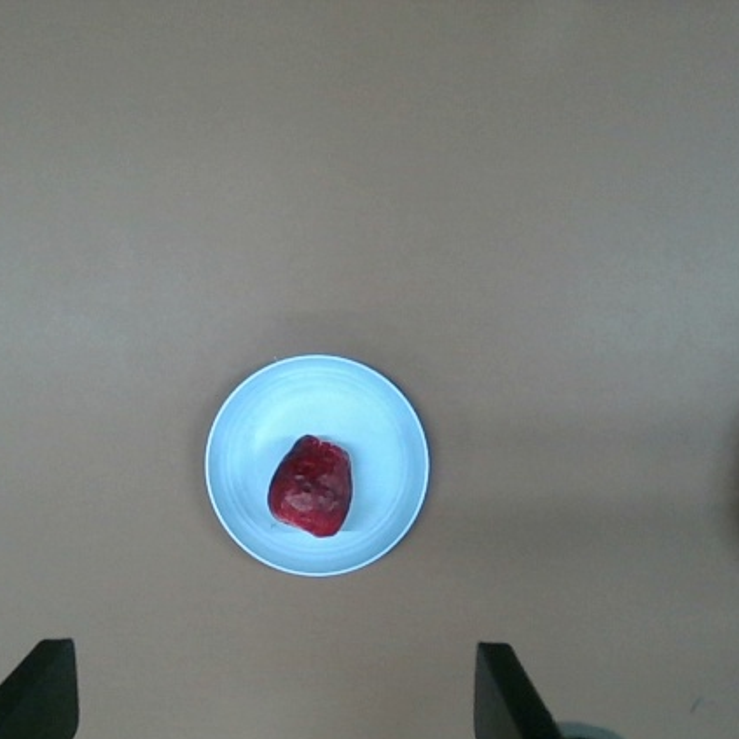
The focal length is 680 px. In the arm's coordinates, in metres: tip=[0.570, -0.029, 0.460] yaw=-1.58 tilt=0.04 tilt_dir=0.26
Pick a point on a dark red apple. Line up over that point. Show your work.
Dark red apple: at (310, 484)
Going straight down, the gripper lands at: (311, 480)
Error right in the picture ≈ -0.001 m
Error up in the picture ≈ -0.004 m
Picture right, in the arm's axes = (cos(yaw), sin(yaw)) = (cos(-1.58), sin(-1.58)) = (-0.009, -1.000)
Picture up, in the arm's axes = (-sin(yaw), cos(yaw)) = (1.000, -0.009)
Move = error right × picture right + error up × picture up = -0.001 × (-0.009, -1.000) + (-0.004) × (1.000, -0.009) = (-0.004, 0.001) m
Target = tip + move = (0.570, -0.029) + (-0.004, 0.001) = (0.566, -0.028) m
Distance to move = √((-0.004)² + 0.001²) = 0.004 m
Lined up to begin with (within 0.02 m)? 0.004 < 0.02, so yes
